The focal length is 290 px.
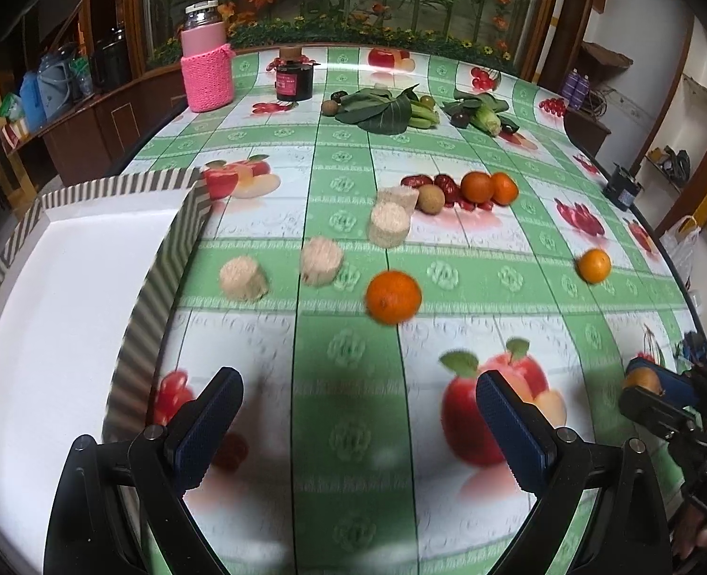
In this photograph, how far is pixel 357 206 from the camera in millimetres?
232

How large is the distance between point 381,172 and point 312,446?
23.7 cm

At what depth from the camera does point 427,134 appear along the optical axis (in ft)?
1.092

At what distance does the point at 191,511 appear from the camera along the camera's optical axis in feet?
0.316

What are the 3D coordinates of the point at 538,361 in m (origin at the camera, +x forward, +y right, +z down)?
(0.160, 0.122, 0.048)

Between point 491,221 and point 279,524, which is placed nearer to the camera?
point 279,524

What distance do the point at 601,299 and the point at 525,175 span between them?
0.189 m

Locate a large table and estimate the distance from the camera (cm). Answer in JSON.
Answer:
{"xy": [344, 142], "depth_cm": 29.6}

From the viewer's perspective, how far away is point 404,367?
15.3 centimetres

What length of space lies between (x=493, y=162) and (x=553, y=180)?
0.347 feet

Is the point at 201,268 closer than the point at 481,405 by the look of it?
No

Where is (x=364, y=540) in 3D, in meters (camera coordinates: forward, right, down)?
(0.100, 0.004, 0.119)

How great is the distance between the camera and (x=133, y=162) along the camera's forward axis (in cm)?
26.3

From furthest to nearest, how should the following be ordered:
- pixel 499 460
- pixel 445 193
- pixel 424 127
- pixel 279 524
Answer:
pixel 424 127, pixel 445 193, pixel 499 460, pixel 279 524

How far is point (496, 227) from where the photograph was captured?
23.5 cm

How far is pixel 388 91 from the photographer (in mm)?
350

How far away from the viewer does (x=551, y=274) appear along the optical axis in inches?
8.29

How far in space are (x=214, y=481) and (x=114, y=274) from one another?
0.161 m
